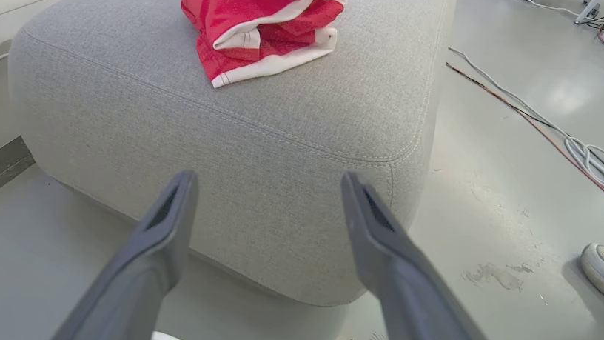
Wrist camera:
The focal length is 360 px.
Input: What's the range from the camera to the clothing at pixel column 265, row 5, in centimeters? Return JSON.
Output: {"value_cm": 35.7}
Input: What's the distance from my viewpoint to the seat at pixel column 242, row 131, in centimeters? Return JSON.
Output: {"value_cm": 35.5}
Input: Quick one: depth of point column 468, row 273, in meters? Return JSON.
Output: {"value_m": 0.695}
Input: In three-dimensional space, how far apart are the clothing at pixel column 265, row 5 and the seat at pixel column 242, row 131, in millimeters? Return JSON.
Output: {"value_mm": 129}
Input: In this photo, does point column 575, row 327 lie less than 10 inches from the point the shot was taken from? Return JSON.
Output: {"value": false}
